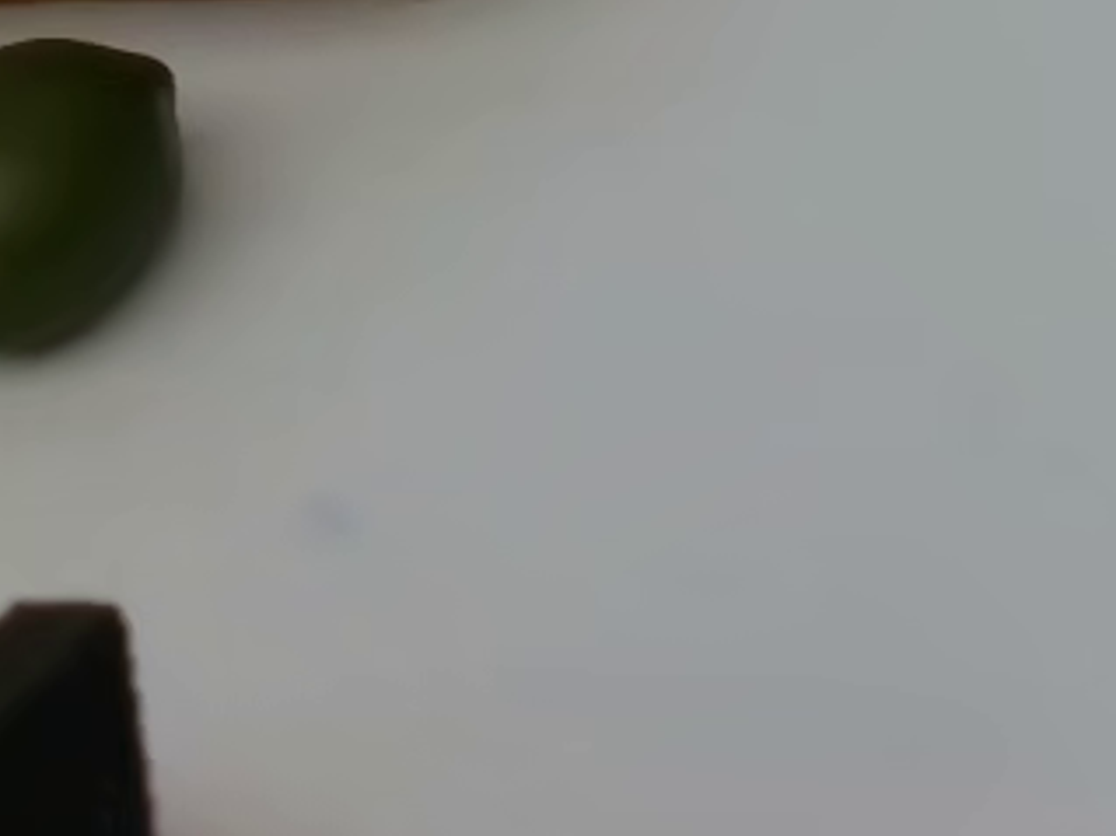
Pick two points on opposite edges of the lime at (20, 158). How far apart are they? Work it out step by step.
Physical span ≈ 7.0 cm
Opposite edges: (20, 43), (20, 355)
Span in the image = 355 − 43 = 312 px
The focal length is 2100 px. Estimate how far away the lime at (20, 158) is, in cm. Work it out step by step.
Distance = focal length × physical span / span in the image = 2100 × 7.0 / 312 = 47.1 cm
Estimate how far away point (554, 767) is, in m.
0.40
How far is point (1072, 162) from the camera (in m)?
0.50
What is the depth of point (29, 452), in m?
0.45
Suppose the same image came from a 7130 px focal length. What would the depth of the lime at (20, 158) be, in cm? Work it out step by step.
Distance = focal length × physical span / span in the image = 7130 × 7.0 / 312 = 160.0 cm
